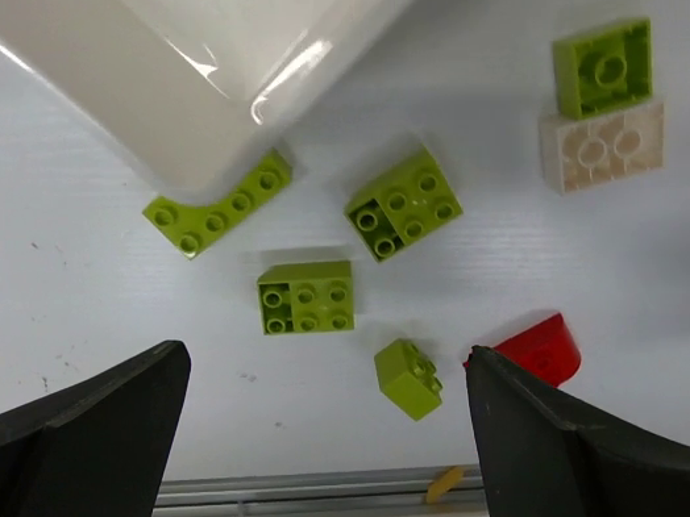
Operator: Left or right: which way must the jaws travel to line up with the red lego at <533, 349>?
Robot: right
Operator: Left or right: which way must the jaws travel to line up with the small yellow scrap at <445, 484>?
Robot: right
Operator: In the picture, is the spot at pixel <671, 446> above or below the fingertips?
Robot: below
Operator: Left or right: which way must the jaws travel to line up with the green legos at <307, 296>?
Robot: left
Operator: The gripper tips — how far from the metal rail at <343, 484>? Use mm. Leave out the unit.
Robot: 232
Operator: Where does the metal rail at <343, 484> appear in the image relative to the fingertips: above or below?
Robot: below
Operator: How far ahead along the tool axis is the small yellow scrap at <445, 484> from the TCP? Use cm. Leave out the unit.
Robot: 5
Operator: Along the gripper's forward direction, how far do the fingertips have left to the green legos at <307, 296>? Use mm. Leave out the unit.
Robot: 82
